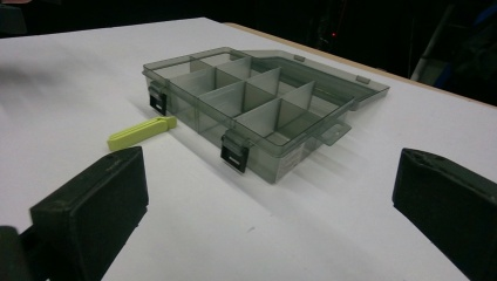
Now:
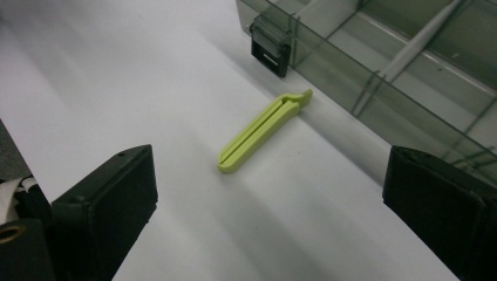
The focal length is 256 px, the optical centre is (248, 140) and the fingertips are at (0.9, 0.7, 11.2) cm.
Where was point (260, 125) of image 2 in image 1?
[139, 128]
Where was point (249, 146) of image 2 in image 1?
[129, 133]
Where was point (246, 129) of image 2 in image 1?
[130, 128]
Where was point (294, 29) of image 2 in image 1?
[168, 86]
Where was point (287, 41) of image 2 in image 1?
[164, 92]
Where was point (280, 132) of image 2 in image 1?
[153, 137]
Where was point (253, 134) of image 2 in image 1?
[133, 130]
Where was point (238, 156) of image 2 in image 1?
[121, 136]
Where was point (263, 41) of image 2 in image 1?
[153, 93]
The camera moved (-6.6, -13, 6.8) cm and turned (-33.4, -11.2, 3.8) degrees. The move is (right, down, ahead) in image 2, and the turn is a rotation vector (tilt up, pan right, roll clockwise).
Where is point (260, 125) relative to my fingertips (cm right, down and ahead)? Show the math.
In image 1: (139, 128)
Lens distortion: small
With the camera's turn undone = (139, 128) rotated by (33.4, 11.2, -3.8) degrees = (173, -32)
Parallax in y = -32 - 125 = -157 px
Pixels from centre = -32 - 140 = -172 px
Depth = (focal length · move down - pixels from centre · move ahead) / parallax = (256 · (-13) - (-172) · 6.8) / (-157) = (-3328 - (-1169.6)) / (-157) = -2158.4 / (-157) = 13.7 cm
Right of the camera = (x - centre x) · depth / focal length = (260 - 248) · 13.7 / 256 = 0.6 cm
Down from the camera = (y - centre y) · depth / focal length = (125 - 140) · 13.7 / 256 = -0.8 cm
From the fingertips = (right, down, depth) - fingertips = (0.6, -0.8, 13.7) - (0.9, 0.7, 11.2) = (-0.3, -1.5, 2.5) cm
Would closing now pinch that exact spot? no
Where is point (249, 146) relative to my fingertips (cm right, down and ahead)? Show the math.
In image 1: (129, 133)
Lens distortion: small
With the camera's turn undone = (129, 133) rotated by (33.4, 11.2, -3.8) degrees = (164, -24)
Parallax in y = -24 - 146 = -170 px
Pixels from centre = -24 - 140 = -164 px
Depth = (focal length · move down - pixels from centre · move ahead) / parallax = (256 · (-13) - (-164) · 6.8) / (-170) = (-3328 - (-1115.2)) / (-170) = -2212.8 / (-170) = 13.0 cm
Right of the camera = (x - centre x) · depth / focal length = (249 - 248) · 13.0 / 256 = 0.1 cm
Down from the camera = (y - centre y) · depth / focal length = (146 - 140) · 13.0 / 256 = 0.3 cm
From the fingertips = (right, down, depth) - fingertips = (0.1, 0.3, 13.0) - (0.9, 0.7, 11.2) = (-0.8, -0.4, 1.8) cm
Would closing now pinch that exact spot? no
